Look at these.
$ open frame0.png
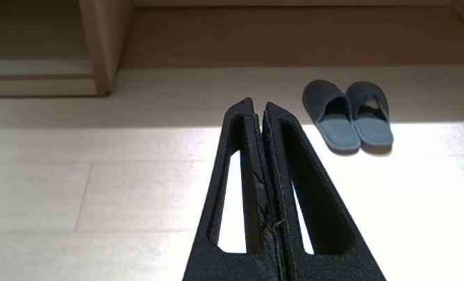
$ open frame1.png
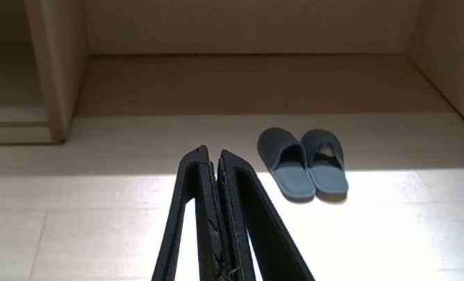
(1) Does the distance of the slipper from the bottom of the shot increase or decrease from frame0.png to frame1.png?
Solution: decrease
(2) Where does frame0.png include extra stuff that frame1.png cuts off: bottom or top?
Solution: bottom
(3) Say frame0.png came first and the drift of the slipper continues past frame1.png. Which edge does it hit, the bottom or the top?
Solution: the bottom
